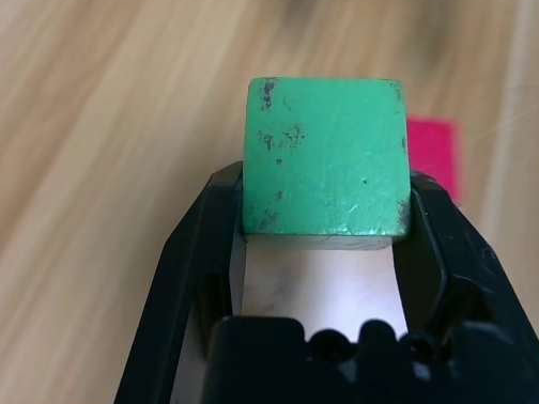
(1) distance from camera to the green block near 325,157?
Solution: 10.1 centimetres.
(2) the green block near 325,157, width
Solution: 4.0 centimetres.
